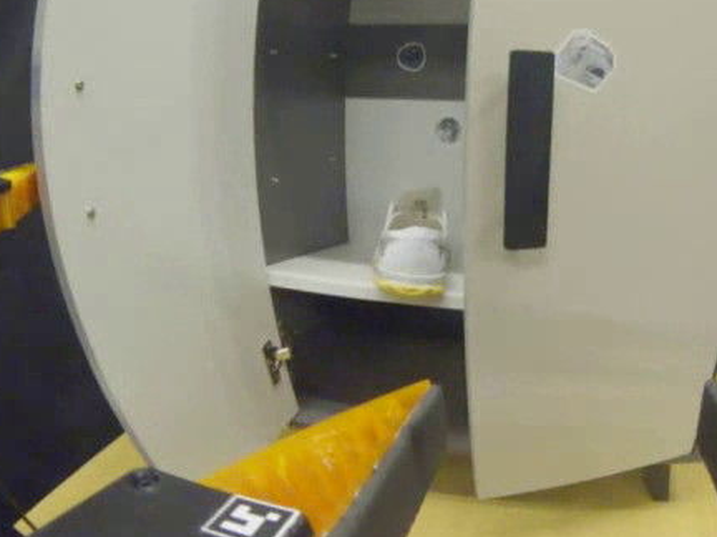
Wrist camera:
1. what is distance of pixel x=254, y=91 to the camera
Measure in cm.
around 53.8 cm
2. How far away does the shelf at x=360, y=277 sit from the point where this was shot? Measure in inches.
around 23.7 in
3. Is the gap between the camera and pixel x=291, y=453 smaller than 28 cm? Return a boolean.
true
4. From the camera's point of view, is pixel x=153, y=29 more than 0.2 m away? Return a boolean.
true
